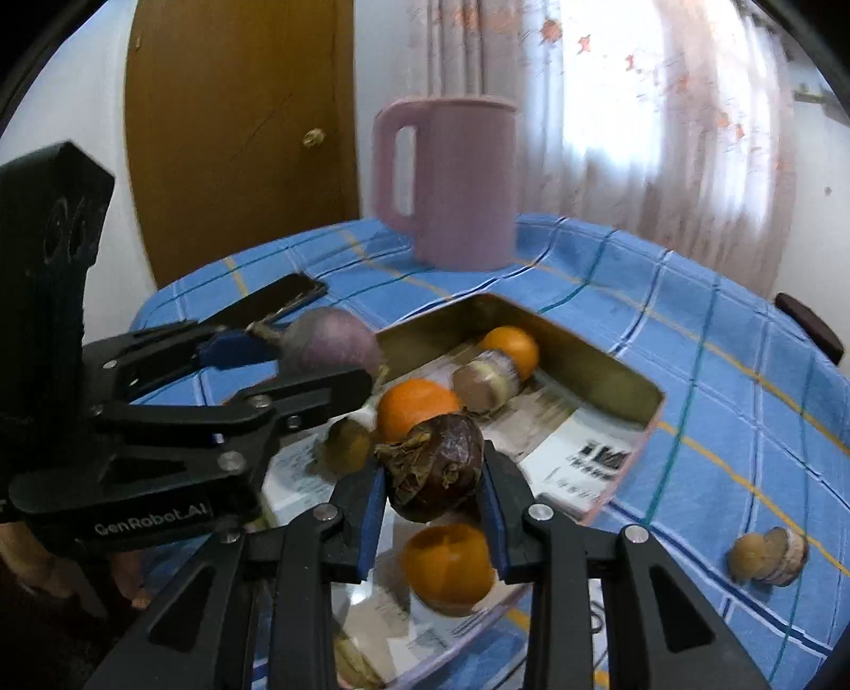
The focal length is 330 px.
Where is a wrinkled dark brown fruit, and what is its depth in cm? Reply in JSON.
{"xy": [435, 468], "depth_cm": 9.2}
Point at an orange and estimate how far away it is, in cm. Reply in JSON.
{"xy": [414, 401], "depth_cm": 15.6}
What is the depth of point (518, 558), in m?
0.064
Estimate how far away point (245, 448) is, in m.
0.076
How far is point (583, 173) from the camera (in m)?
0.895
